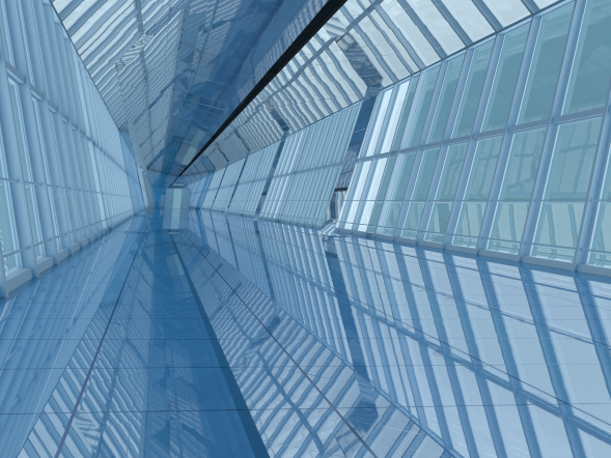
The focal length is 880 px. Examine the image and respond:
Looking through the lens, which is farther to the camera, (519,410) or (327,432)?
(519,410)

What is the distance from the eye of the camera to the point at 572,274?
12329 millimetres

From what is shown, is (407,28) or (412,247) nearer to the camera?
(407,28)

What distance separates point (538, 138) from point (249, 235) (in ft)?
51.0

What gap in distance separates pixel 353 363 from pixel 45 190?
7608 mm

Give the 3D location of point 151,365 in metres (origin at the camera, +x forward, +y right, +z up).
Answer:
(4.92, -0.75, -0.62)

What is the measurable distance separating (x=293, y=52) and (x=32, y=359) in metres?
13.4

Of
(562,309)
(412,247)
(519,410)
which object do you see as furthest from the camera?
(412,247)

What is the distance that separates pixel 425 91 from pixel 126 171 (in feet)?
67.4

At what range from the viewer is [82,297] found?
803 cm

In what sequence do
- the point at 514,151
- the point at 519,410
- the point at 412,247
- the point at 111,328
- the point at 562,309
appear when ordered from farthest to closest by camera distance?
the point at 514,151 > the point at 412,247 > the point at 562,309 > the point at 111,328 > the point at 519,410

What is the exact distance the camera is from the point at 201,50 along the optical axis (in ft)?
62.0

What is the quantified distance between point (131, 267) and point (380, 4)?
199 inches

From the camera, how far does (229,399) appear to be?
4.15 metres

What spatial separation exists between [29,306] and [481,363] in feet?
12.2

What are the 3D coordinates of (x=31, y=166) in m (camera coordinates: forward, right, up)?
(11.72, -3.45, 0.79)

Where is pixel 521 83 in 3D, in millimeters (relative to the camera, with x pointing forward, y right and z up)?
(16945, 4144, 2628)

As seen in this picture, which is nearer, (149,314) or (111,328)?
(111,328)

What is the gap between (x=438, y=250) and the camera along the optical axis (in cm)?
1828

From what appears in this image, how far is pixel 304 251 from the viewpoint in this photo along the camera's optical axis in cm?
1662

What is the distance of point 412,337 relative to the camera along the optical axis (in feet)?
20.0

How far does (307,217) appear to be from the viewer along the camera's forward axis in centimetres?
3662

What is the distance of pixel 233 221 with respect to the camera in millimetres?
42126
